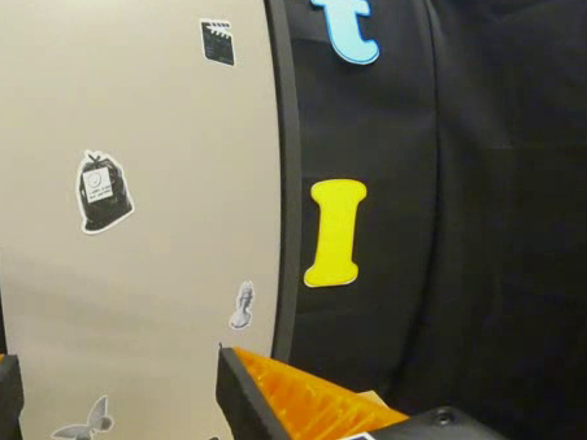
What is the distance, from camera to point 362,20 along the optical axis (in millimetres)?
268

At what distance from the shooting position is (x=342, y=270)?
28.5cm

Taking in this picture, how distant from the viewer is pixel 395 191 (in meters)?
0.29

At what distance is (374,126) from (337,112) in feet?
0.10

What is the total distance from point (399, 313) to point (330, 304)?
62mm

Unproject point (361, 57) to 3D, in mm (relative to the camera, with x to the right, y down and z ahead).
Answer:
(55, -120, 269)

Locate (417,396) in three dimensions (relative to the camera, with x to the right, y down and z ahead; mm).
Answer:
(116, 157, 304)

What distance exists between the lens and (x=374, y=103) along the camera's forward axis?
0.28m

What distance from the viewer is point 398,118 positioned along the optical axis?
0.932ft

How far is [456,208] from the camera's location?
0.29 meters

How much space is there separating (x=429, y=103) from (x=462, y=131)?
0.120 ft

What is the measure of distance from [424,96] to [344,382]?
24.1 centimetres

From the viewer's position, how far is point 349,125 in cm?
27.2

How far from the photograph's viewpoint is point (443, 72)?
0.938 ft

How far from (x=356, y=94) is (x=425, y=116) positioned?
0.06m

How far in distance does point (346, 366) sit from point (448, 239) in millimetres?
125

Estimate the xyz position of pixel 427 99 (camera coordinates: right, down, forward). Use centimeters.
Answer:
(10.8, -9.3, 29.2)

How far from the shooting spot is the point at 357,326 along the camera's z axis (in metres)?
0.30
